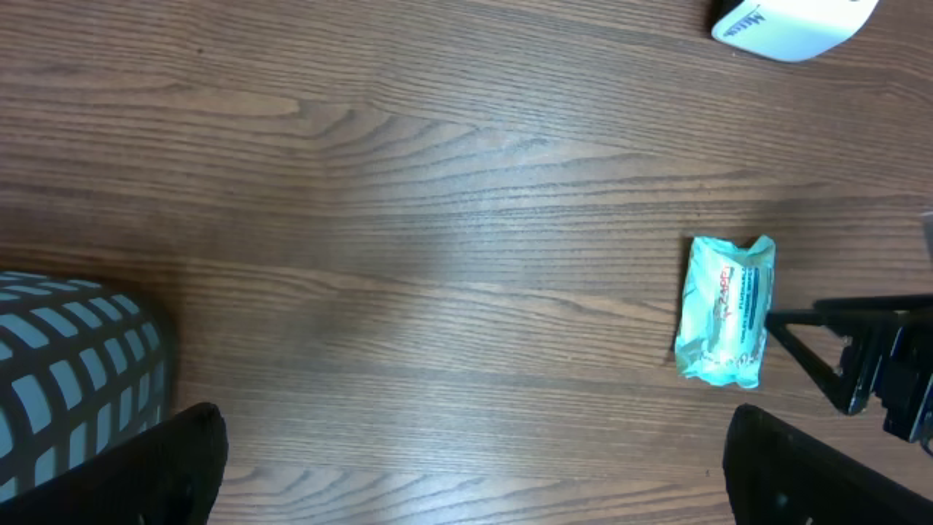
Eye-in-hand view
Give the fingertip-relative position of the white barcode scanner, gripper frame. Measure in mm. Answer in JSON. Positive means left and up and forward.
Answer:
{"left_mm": -232, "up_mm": 75, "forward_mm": 310}
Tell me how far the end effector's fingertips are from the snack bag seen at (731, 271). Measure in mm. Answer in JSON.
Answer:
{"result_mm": 360}
